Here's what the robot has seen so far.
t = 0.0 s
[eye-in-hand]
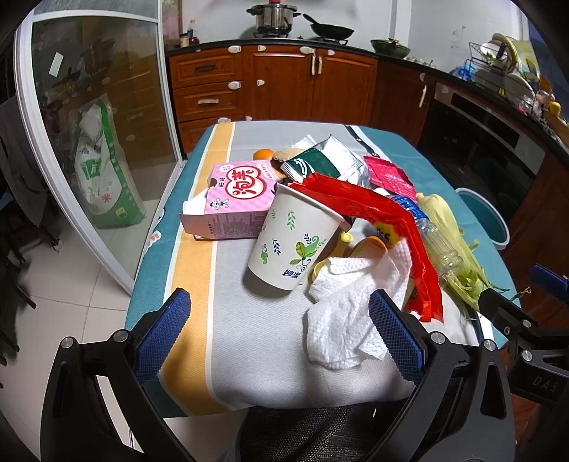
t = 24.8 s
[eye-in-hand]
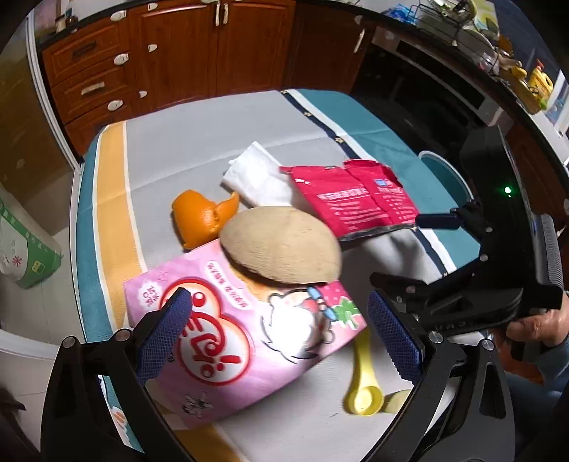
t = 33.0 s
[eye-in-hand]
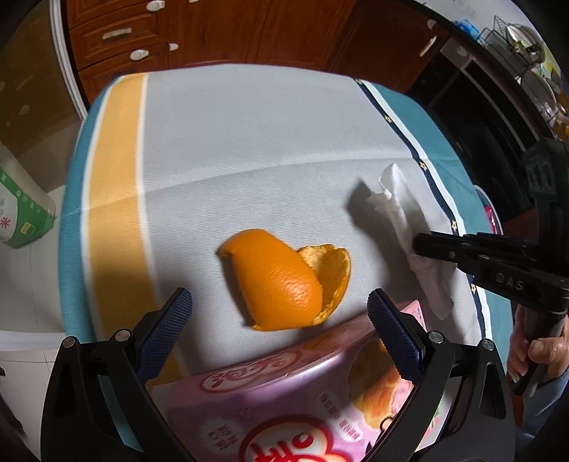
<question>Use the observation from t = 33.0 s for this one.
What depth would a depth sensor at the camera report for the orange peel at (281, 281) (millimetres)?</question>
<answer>101mm</answer>
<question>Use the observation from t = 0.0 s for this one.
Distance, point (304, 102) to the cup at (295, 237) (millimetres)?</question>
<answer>1229mm</answer>
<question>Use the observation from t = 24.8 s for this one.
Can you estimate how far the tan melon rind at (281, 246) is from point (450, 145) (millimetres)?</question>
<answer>740mm</answer>
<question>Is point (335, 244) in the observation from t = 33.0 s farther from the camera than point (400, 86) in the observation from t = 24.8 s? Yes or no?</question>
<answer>no</answer>
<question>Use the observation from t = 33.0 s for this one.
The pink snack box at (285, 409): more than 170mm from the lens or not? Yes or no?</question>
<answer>no</answer>
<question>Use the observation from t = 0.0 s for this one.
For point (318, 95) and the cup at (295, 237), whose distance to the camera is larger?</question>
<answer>point (318, 95)</answer>
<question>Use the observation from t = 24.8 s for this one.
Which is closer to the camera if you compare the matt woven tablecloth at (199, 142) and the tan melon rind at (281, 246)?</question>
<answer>the tan melon rind</answer>
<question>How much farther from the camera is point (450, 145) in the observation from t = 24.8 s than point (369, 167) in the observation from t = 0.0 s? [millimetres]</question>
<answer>173mm</answer>
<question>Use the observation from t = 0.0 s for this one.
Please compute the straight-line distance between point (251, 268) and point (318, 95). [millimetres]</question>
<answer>1257mm</answer>
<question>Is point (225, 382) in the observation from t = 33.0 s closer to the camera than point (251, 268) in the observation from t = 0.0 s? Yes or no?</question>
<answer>yes</answer>
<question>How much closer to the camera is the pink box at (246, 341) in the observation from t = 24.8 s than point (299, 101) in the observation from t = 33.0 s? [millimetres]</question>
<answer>91mm</answer>
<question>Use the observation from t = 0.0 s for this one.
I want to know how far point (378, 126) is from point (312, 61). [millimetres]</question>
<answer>560mm</answer>
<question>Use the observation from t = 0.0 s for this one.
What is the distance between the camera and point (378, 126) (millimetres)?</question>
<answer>1144mm</answer>
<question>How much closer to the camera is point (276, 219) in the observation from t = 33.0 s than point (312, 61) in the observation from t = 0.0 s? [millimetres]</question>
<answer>777mm</answer>
